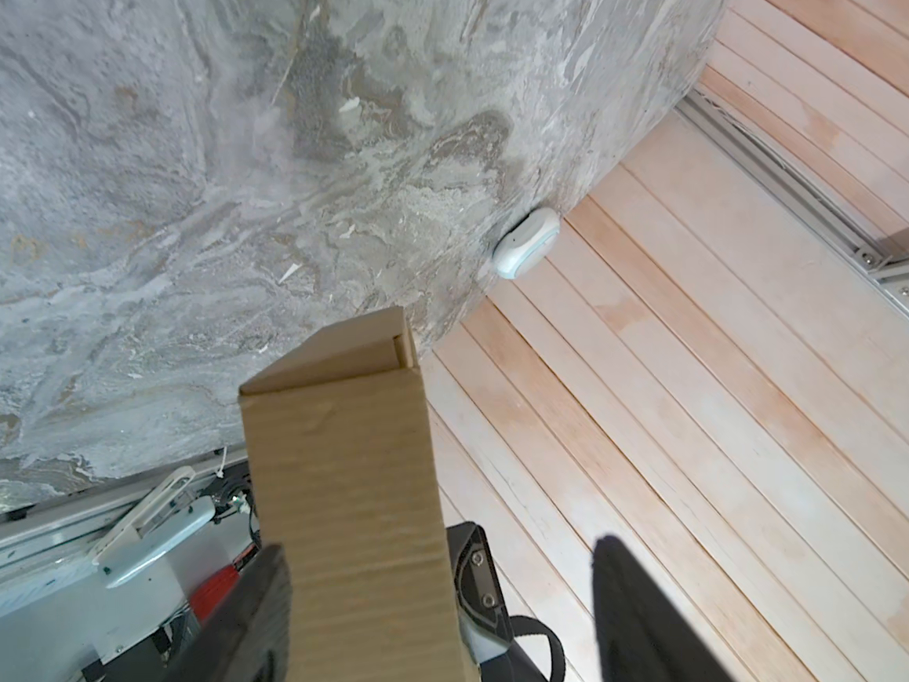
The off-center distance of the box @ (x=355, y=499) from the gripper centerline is 23 millimetres to the left.
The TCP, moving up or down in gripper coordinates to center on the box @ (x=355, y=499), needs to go 33 millimetres down.
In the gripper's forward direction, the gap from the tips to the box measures 45 millimetres.
